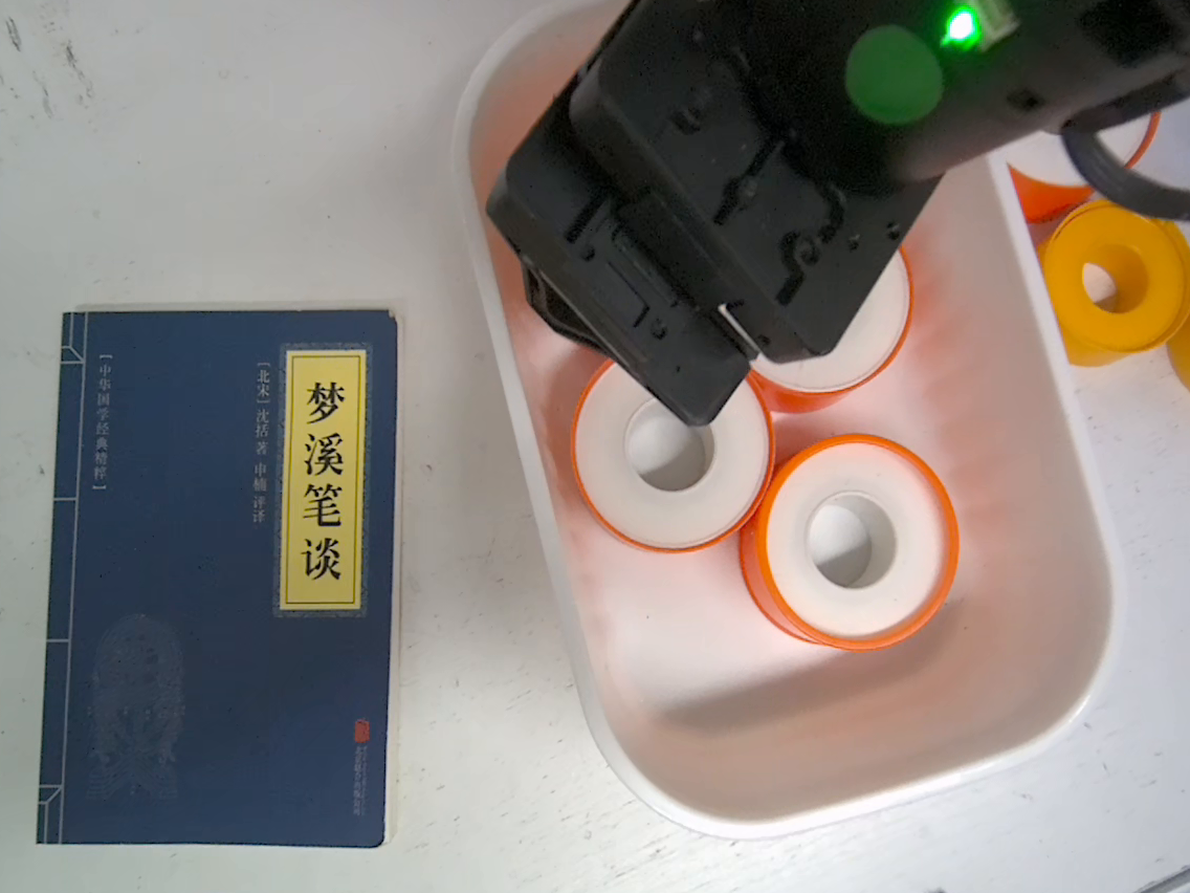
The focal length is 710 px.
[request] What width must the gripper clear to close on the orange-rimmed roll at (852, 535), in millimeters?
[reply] About 71 mm.
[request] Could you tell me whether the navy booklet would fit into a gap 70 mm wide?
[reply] No.
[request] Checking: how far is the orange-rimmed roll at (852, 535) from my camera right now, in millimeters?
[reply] About 268 mm.
